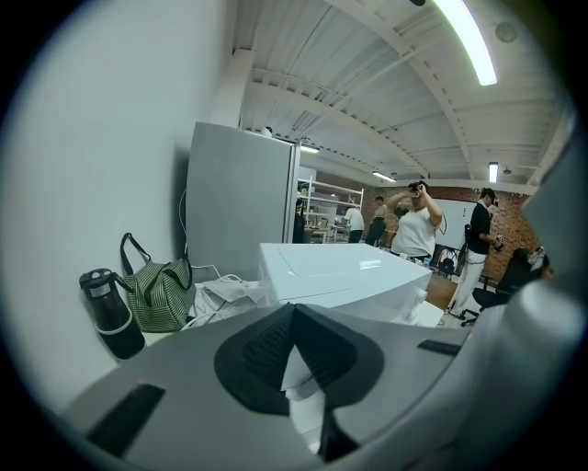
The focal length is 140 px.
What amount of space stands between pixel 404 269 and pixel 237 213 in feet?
2.501

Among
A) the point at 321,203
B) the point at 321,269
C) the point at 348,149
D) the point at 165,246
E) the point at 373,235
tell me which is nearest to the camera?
the point at 321,269

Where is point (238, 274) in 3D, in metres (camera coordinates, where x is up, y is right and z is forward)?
(-0.251, -0.331, 0.768)

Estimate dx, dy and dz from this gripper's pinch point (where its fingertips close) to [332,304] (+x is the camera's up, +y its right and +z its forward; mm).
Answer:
(-54, 49, 80)

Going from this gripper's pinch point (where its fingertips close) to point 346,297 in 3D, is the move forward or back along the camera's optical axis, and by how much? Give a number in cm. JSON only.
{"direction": "forward", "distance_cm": 9.9}

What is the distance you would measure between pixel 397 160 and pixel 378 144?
48.74 inches

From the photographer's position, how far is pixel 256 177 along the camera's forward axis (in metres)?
0.725

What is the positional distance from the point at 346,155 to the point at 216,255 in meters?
4.981

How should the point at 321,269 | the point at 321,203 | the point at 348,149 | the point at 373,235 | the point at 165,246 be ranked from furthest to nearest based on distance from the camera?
the point at 321,203
the point at 348,149
the point at 373,235
the point at 165,246
the point at 321,269

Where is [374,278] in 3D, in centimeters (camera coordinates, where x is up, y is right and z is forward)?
(-10.7, 18.6, 28.8)

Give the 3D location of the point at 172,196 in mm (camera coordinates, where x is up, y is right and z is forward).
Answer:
(197, -667, 600)

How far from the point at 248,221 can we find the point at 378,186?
5.962 m

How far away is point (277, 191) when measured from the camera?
809 millimetres

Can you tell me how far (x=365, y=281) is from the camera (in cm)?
26.8

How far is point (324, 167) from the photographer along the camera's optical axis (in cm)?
440.2

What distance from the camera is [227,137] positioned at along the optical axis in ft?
1.944

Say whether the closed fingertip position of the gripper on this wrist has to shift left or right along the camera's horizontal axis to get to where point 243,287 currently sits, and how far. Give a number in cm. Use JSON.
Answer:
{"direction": "left", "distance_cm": 24.7}

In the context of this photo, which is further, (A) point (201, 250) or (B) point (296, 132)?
(B) point (296, 132)

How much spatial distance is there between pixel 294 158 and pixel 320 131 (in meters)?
3.035

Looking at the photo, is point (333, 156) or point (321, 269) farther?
point (333, 156)

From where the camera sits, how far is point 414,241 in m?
1.150

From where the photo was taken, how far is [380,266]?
365 mm

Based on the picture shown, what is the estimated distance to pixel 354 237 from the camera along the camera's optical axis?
3.522 m

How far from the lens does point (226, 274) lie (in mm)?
729

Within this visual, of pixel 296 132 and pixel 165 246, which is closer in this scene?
pixel 165 246

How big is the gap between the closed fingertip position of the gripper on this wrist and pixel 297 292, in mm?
121

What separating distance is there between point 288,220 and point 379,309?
2.364 feet
